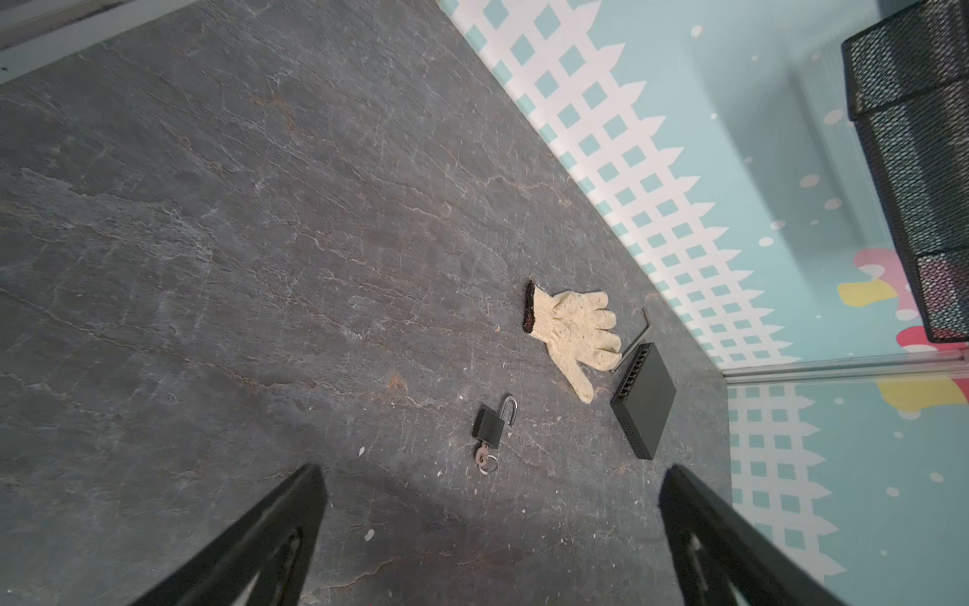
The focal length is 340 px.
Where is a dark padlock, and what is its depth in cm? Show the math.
Location: (489, 423)
Endpoints: (481, 440), (510, 395)
Size in the image = √((510 - 481)² + (440 - 395)²) = 54 px
Actual size ≈ 5.8 cm
Depth = focal length × actual size / size in the image = 340 × 5.8 / 54 = 36.5 cm
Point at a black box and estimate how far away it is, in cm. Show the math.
Location: (644, 396)
Endpoints: (628, 441), (658, 352)
Size in the image = √((658 - 628)² + (441 - 352)²) = 94 px
Actual size ≈ 16.2 cm
Depth = focal length × actual size / size in the image = 340 × 16.2 / 94 = 58.6 cm
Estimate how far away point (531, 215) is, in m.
0.504
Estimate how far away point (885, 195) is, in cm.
35.9
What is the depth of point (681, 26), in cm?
44.6
